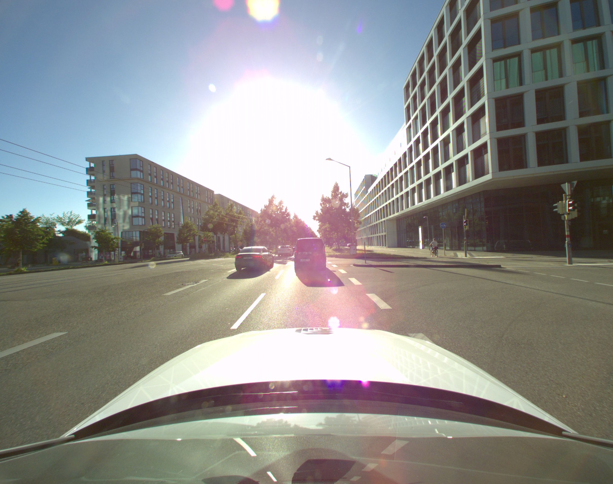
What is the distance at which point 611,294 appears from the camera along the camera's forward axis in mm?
5973

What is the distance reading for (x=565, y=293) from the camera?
20.2 ft

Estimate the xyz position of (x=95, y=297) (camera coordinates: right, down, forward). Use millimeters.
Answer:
(-6746, 1767, 7178)

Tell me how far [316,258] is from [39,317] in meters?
9.27

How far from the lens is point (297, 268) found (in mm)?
12050

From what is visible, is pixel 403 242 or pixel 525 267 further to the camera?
pixel 403 242

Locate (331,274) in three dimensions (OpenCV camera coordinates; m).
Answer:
(0.98, 1.55, 10.79)

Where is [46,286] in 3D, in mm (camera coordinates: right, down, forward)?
(-10862, 1875, 9442)

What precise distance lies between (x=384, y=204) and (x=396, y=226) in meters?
5.89

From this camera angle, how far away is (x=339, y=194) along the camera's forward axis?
4060 cm

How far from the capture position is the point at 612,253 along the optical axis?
689 inches

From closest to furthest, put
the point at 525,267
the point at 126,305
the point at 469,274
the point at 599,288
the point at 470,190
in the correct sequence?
the point at 126,305, the point at 599,288, the point at 469,274, the point at 525,267, the point at 470,190

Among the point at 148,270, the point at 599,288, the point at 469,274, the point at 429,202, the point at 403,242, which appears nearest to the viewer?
the point at 599,288

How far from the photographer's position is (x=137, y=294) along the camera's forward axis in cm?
745

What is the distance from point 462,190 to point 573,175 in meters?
7.91

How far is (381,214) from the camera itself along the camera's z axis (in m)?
59.5

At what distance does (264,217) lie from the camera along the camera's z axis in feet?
130

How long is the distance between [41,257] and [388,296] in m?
85.4

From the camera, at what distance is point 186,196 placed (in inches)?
2971

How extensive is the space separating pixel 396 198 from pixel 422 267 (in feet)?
122

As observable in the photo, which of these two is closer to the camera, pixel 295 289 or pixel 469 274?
pixel 295 289

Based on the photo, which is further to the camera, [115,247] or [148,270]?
[115,247]

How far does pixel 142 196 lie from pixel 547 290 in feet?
234
